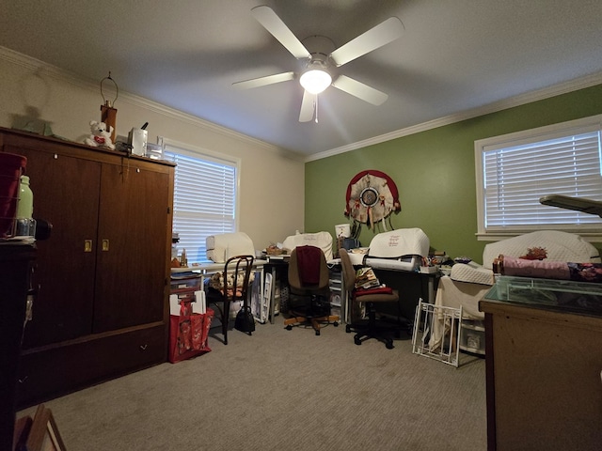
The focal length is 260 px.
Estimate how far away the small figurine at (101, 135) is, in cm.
219.7
